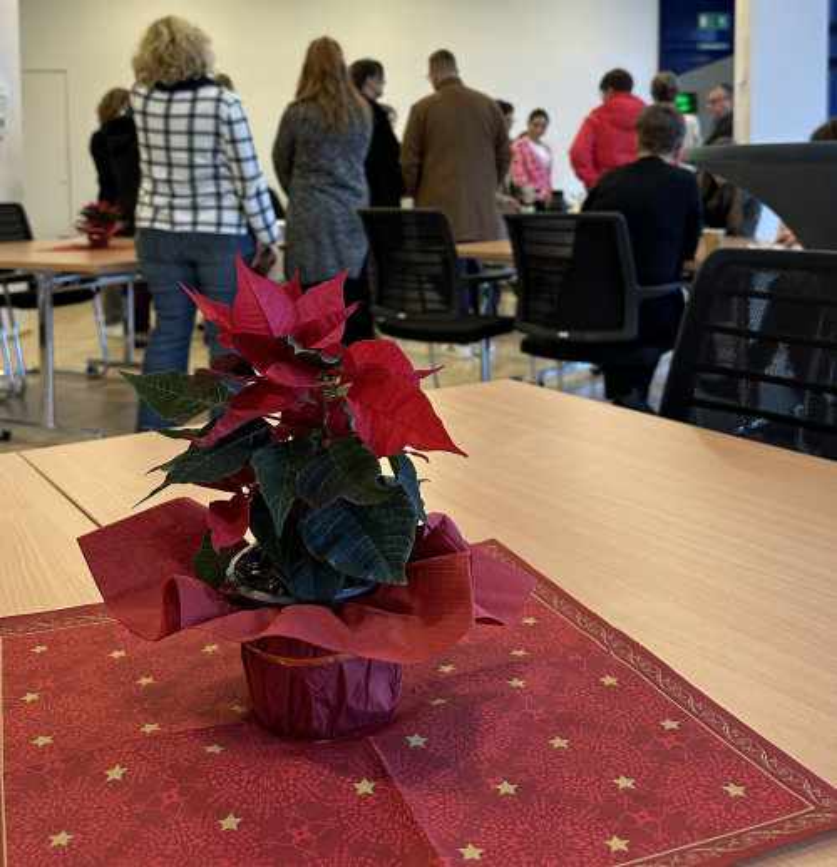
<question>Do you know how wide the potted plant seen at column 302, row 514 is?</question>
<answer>22.7 centimeters wide.</answer>
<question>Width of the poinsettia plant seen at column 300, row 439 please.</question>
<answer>Somewhere near 16.2 centimeters.</answer>
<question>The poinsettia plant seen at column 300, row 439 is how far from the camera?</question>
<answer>83.3 centimeters, roughly.</answer>
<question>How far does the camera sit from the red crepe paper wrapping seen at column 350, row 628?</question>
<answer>It's roughly 84.1 centimeters from the lens.</answer>
